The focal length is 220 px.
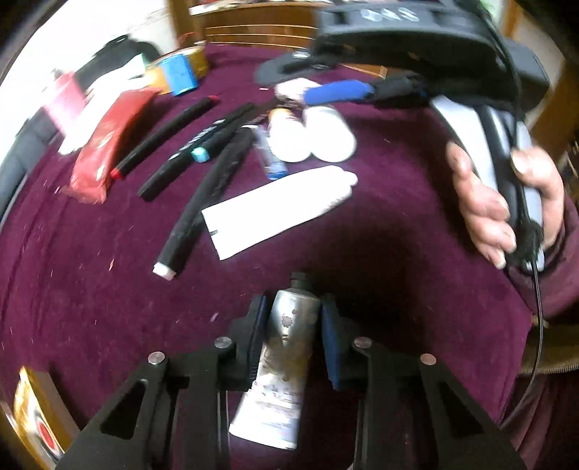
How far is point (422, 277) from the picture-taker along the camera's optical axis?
0.446 feet

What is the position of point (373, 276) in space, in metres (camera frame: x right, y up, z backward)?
(0.055, -0.021, -0.138)

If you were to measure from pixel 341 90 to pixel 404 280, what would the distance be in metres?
0.154

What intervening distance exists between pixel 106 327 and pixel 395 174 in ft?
0.900

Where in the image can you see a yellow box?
(36, 416)

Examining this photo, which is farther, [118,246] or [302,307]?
[118,246]

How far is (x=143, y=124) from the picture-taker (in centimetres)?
22.1

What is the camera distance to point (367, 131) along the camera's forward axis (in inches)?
7.65

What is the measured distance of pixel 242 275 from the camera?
14.1 centimetres

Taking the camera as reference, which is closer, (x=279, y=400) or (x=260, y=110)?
(x=279, y=400)

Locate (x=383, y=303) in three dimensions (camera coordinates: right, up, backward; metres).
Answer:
(0.060, -0.037, -0.131)

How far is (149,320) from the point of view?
0.128 metres

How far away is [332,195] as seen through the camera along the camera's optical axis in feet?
0.479

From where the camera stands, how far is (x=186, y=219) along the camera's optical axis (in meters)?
0.143

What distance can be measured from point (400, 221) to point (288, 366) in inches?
5.04

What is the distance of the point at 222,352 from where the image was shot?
2.83 inches

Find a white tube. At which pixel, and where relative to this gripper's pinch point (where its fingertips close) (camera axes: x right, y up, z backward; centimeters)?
[279, 206], offset (-0.7, 6.1, -1.5)

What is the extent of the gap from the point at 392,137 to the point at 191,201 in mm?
198

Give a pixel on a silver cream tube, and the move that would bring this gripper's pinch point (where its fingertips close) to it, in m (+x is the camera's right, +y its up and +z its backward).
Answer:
(282, 365), offset (-0.003, -0.024, 0.033)

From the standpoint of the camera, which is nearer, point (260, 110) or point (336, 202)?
point (336, 202)
